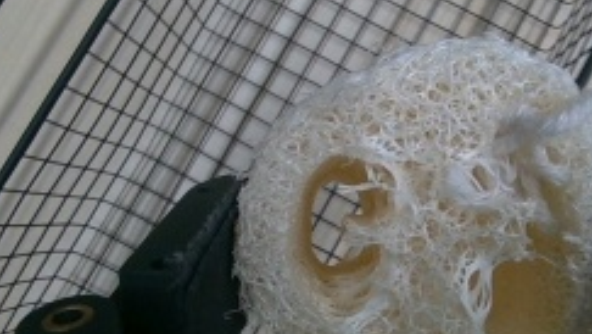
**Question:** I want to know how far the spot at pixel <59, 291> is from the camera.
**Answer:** Close to 25.1 cm.

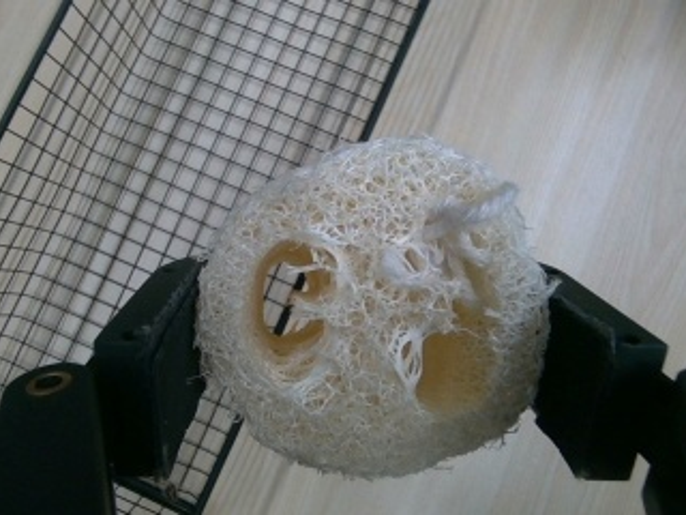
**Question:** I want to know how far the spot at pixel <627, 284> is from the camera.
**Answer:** Close to 27.9 cm.

